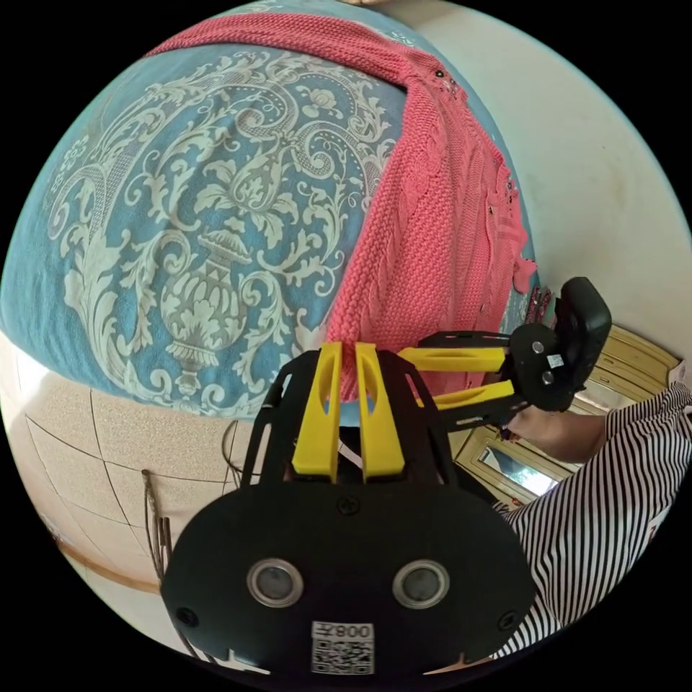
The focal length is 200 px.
> Find the distance between the point at <251, 269> and the camera. In cm, please. Tell me briefly.
The scene depth at the point at <251, 269> is 14.7 cm.
> How far off is the point at <177, 336> from whoever took this picture in cm? Use a full sentence.
In camera coordinates, the point at <177, 336> has a depth of 12.5 cm.
> Given the point at <257, 285> and the point at <228, 471>, return the one farther from the camera. Use a full sentence.
In terms of distance to the camera, between the point at <257, 285> and the point at <228, 471> the larger belongs to the point at <228, 471>.
